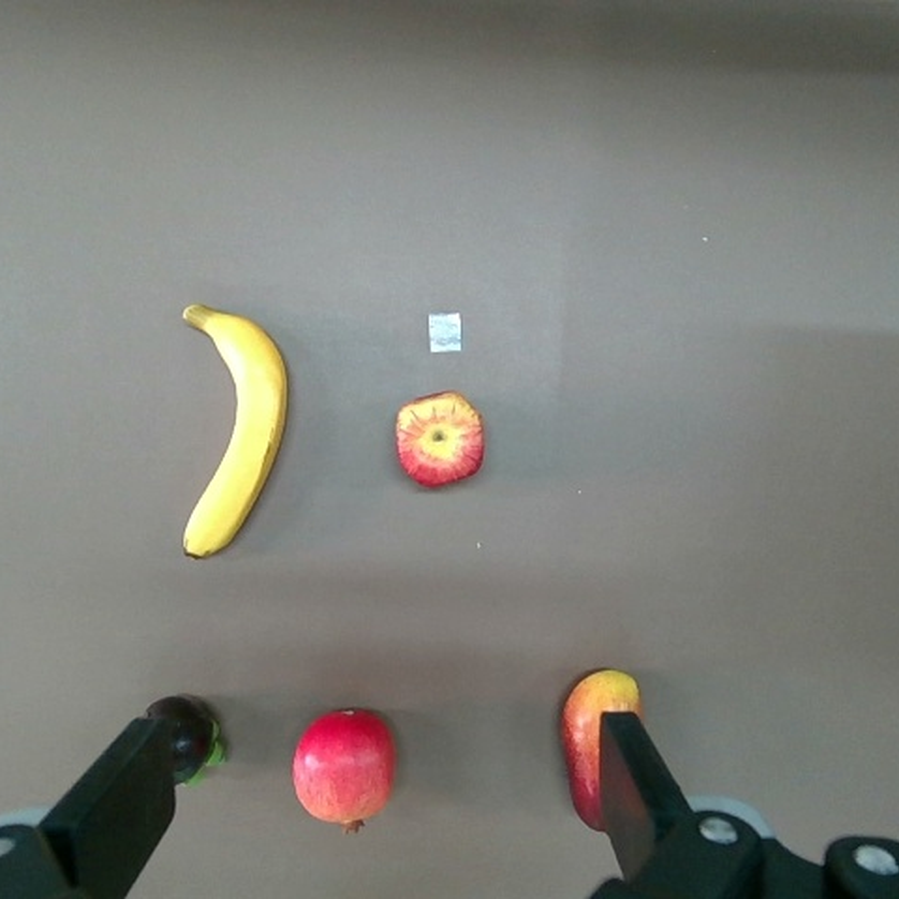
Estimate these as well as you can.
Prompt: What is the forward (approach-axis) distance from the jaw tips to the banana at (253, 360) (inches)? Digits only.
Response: 15.0

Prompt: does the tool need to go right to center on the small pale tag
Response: Yes.

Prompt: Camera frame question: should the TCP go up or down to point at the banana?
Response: up

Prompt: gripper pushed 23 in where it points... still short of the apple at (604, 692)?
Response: No.

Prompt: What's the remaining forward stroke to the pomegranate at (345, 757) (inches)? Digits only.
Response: 13.2

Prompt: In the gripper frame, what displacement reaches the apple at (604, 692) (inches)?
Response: 5.3 to the right; 5.7 down; 14.3 forward

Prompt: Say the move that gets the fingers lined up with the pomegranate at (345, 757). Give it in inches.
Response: 2.2 to the left; 7.1 down

